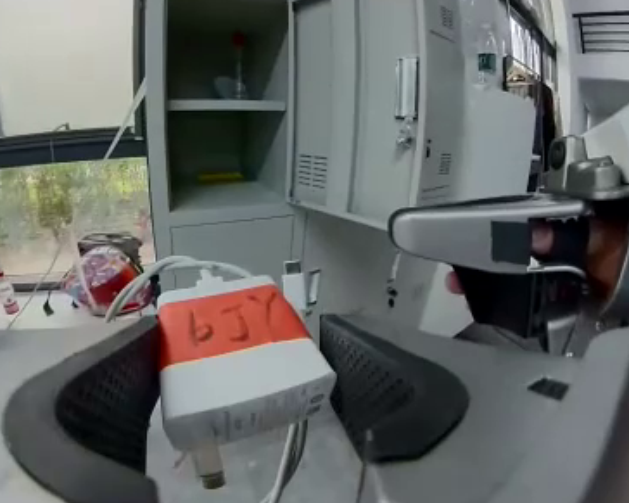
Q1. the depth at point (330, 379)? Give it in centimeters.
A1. Estimated at 8.6 centimeters.

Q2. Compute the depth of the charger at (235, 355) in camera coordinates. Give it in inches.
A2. It's 3.1 inches away.

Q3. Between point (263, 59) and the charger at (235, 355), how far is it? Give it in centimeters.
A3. Close to 69.1 centimeters.

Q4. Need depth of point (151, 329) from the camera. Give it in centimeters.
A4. About 7.5 centimeters from the camera.

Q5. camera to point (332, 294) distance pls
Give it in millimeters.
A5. Roughly 729 millimeters from the viewpoint.

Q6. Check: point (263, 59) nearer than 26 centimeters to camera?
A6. No

